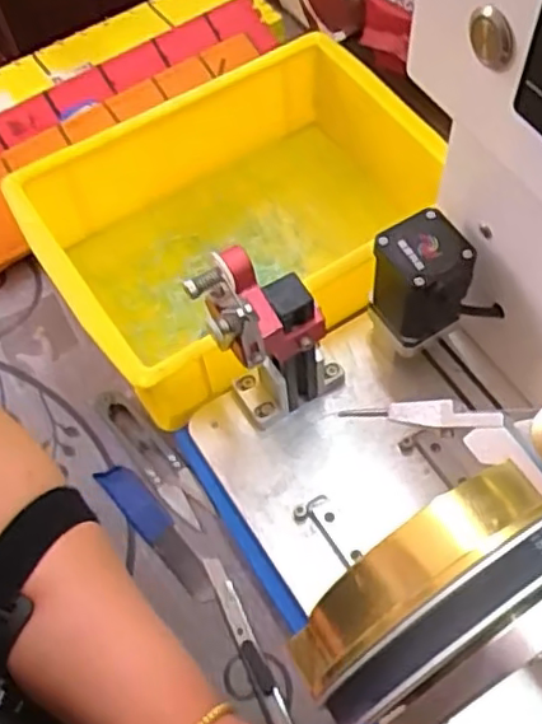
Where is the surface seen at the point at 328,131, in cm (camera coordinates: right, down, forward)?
(4.4, -17.3, 57.3)

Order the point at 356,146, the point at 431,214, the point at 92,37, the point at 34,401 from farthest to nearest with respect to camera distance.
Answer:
the point at 92,37 → the point at 356,146 → the point at 34,401 → the point at 431,214

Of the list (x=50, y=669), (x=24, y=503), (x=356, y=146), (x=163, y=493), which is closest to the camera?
(x=50, y=669)

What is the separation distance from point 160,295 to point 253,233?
0.295 feet

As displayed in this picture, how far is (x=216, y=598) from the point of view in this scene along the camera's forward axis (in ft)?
1.382

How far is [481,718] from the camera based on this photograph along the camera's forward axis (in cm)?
35.6

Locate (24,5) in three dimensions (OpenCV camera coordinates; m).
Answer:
(-0.217, -0.317, 0.704)

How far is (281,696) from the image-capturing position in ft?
1.285

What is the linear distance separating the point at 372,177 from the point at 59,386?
0.882 feet

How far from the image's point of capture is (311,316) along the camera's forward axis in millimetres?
376

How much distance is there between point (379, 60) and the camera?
1.998 feet

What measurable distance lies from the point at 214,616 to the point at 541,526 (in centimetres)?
24.7

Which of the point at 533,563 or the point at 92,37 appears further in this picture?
the point at 92,37

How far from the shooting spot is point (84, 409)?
1.606 ft

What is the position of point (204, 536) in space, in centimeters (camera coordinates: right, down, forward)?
(-3.8, 10.2, 44.1)

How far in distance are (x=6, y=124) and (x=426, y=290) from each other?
371 mm

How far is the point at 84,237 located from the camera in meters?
0.550

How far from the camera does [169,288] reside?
0.514m

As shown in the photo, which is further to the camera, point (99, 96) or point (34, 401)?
point (99, 96)

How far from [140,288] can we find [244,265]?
0.179 m

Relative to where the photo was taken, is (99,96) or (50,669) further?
(99,96)

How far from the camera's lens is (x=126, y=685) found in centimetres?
30.6

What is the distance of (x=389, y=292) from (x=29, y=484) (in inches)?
8.00
